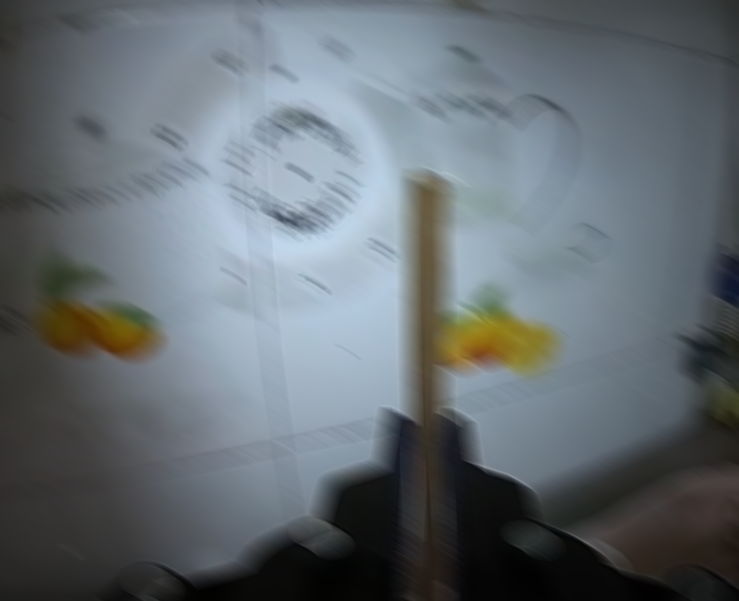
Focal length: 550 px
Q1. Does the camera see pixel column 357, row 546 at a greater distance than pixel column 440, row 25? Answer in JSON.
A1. {"value": false}

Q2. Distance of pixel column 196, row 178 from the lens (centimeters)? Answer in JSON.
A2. {"value_cm": 25.6}

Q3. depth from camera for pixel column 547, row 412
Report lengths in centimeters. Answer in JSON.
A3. {"value_cm": 39.6}

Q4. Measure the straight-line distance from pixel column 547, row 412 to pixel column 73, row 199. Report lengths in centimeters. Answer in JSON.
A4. {"value_cm": 34.8}

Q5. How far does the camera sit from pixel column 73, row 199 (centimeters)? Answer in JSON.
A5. {"value_cm": 23.7}

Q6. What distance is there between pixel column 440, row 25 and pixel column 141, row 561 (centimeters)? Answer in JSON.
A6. {"value_cm": 38.0}

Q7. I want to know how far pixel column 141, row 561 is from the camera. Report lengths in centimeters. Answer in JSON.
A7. {"value_cm": 32.0}

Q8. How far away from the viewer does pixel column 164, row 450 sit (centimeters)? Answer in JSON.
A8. {"value_cm": 30.0}

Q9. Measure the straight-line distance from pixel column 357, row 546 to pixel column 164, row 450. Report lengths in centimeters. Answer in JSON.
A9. {"value_cm": 25.4}

